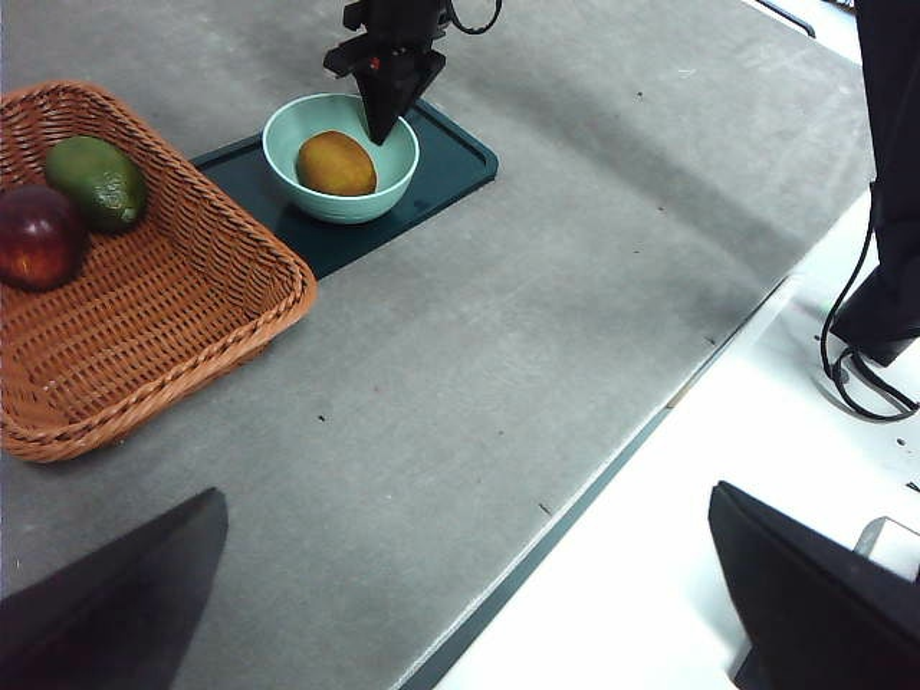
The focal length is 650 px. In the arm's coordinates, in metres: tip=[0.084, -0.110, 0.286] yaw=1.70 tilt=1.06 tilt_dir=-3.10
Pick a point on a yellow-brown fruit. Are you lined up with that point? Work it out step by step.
Yellow-brown fruit: pixel (335, 164)
Spot straight below the gripper: below the image
Error right in the image ~ -0.077 m
Error up in the image ~ 0.383 m
Image right, in the arm's axes = (cos(yaw), sin(yaw)) = (cos(1.70), sin(1.70)) = (-0.129, 0.992)
Image up, in the arm's axes = (-sin(yaw), cos(yaw)) = (-0.992, -0.129)
Move = error right * image right + error up * image up = -0.077 * (-0.129, 0.992) + 0.383 * (-0.992, -0.129) = (-0.370, -0.126) m
New position = tip + move = (0.084, -0.110) + (-0.370, -0.126) = (-0.286, -0.236) m
Length of the move = sqrt((-0.370)**2 + (-0.126)**2) = 0.391 m
Lined up (within 0.02 m)? 0.391 >= 0.02, so no
